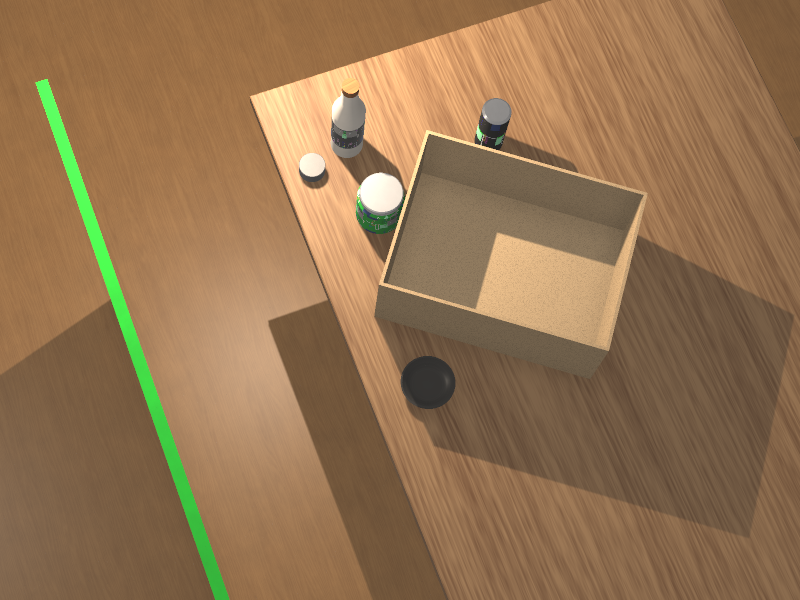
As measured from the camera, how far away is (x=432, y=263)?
2.66 meters

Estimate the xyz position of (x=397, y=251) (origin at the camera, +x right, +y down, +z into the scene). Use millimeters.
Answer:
(-5, -88, 2665)

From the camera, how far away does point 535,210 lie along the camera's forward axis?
2.71 metres

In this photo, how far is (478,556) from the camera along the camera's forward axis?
2497 millimetres

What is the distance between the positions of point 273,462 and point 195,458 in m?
0.18

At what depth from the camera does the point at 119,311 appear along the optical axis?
91.26 inches

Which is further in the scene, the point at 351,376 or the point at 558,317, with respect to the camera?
the point at 351,376

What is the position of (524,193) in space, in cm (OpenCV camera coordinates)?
(22.7, -19.4, 267.8)

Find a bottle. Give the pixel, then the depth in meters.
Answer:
(348, 121), 2.585 meters

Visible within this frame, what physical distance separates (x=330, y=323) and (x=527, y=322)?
3.036 feet

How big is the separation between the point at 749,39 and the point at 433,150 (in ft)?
4.94

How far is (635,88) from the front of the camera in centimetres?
280.8

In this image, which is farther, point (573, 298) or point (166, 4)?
point (166, 4)

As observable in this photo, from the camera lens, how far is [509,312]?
2640mm

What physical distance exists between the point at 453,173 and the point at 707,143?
1.633ft

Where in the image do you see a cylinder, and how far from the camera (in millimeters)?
(312, 167), 2685 millimeters

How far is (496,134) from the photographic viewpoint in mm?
2658

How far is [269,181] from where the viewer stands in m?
3.58
